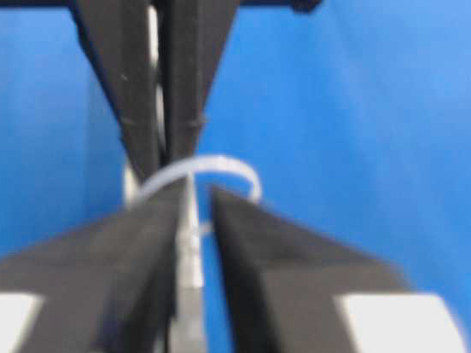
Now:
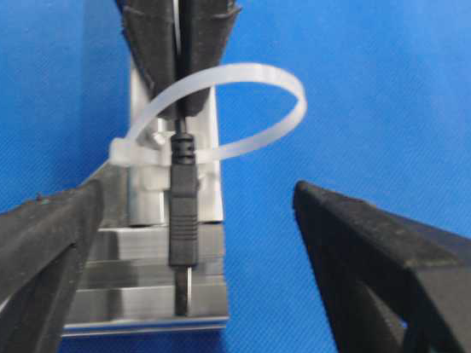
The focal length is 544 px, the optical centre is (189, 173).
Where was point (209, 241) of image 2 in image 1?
[191, 301]
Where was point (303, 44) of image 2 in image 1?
[264, 144]
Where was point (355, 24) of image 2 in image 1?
[305, 127]
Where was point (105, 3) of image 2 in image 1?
[102, 116]
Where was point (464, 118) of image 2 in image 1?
[397, 199]
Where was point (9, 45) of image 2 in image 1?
[23, 151]
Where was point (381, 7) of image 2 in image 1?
[326, 113]
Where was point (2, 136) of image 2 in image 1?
[17, 225]
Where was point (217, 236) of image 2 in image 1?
[197, 297]
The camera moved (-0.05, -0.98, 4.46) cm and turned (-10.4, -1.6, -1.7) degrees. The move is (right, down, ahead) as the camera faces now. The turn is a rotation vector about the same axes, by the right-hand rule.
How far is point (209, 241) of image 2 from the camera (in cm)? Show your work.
In image 1: (191, 301)
Lens distortion: small
Corrected for the turn = (191, 301) rotated by (10.4, 1.6, 1.7) degrees = (204, 200)
Parallax in y = 200 - 241 = -41 px
Pixels from centre = 200 - 173 = 27 px
Depth = (focal length * move down - pixels from centre * move ahead) / parallax = (544 * (-0.98) - 27 * 4.46) / (-41) = (-533.12 - 120.42) / (-41) = -653.54 / (-41) = 15.9 cm
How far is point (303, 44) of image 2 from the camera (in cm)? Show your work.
In image 1: (264, 144)
Lens distortion: small
Corrected for the turn = (264, 144) rotated by (10.4, 1.6, 1.7) degrees = (284, 45)
Parallax in x = 284 - 303 = -19 px
Pixels from centre = 284 - 189 = 95 px
Depth = (focal length * move right - pixels from centre * move ahead) / parallax = (544 * (-0.05) - 95 * 4.46) / (-19) = (-27.2 - 423.7) / (-19) = -450.9 / (-19) = 23.7 cm
